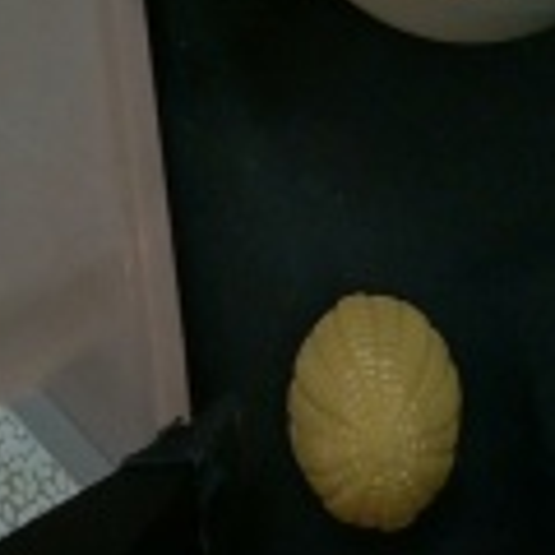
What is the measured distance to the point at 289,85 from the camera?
16.4 cm

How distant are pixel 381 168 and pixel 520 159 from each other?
0.03 m

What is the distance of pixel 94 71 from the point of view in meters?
0.17

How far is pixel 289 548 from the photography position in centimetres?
16.0

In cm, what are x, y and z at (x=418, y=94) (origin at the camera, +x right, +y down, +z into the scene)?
(3.2, -3.1, 16.2)

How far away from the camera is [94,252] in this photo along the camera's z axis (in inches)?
6.47

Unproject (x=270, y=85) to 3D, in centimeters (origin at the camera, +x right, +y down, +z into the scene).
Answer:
(-0.1, -3.2, 16.4)

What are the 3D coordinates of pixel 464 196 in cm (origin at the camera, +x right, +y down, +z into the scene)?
(4.2, -1.4, 16.0)

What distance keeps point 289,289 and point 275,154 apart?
0.88 inches

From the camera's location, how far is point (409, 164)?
0.16m

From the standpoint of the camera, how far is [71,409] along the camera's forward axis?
16.2 cm

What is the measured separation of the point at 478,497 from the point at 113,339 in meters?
0.08

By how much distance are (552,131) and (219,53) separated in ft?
0.25

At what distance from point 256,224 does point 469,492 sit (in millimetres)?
65

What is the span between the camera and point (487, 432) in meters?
0.16

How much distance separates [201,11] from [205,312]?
5.0cm

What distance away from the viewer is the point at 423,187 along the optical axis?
0.528 feet

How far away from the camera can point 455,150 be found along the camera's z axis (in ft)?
0.53
